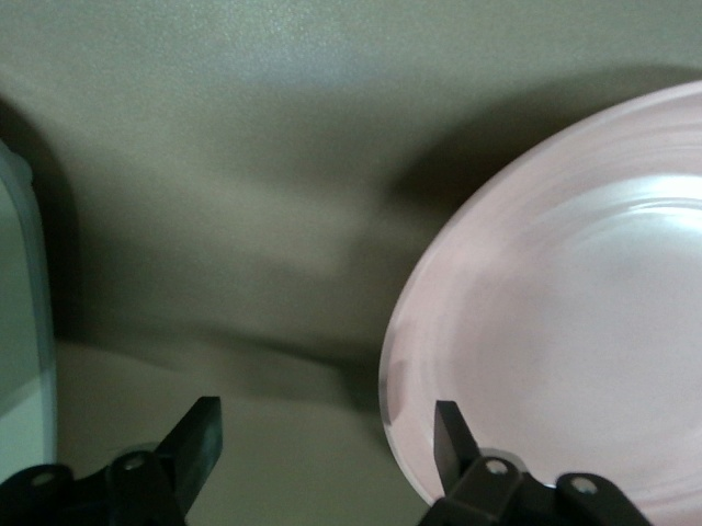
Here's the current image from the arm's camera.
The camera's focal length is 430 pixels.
In camera coordinates, the surface at (438, 297) has a depth of 0.154 m.
The distance from the camera to the surface at (460, 380) comes out to 0.175 m.
The camera sees the surface at (23, 187) at a depth of 0.136 m.
The distance from the camera to the surface at (391, 88) comes out to 0.136 m.
From where the picture was taken, the surface at (189, 66) is about 0.135 m away.
